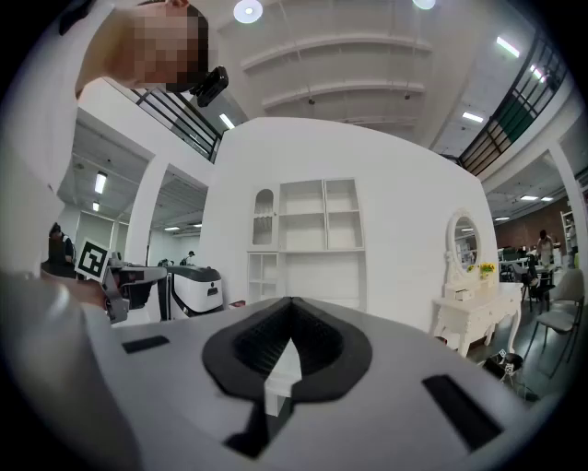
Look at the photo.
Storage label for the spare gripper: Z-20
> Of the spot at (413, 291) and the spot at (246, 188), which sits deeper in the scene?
spot at (246, 188)
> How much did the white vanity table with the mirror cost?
I can't tell the vanity table's price from the photo.
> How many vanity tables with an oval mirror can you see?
I can see one vanity table with an oval mirror.
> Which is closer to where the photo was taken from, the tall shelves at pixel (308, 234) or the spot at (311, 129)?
tall shelves at pixel (308, 234)
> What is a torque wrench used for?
It is used to tighten a nut or bolt to a specific torque.
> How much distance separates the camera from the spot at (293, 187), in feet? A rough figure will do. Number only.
4
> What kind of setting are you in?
A large indoor workspace with white walls
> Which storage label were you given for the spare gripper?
Z-20
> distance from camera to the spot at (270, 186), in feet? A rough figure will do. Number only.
4
